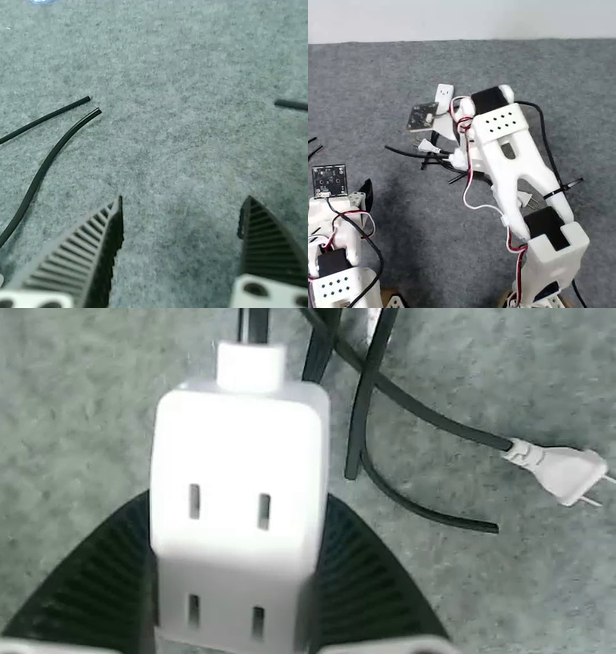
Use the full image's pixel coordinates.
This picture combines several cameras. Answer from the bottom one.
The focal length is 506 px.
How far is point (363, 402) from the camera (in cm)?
19.6
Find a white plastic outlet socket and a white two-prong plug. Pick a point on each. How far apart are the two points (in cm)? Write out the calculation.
White plastic outlet socket: pixel (239, 466), depth ~ 10.0 cm
White two-prong plug: pixel (560, 471), depth ~ 21.2 cm
Offset across the image ~ 12.8 cm
Depth offset = 21.2 - 10.0 = 11.2 cm
Straight-line distance = sqrt(offset across the image**2 + depth offset**2) = sqrt(12.8**2 + 11.2**2) = 17.0 cm
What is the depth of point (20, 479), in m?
0.223
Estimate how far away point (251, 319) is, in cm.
10.6
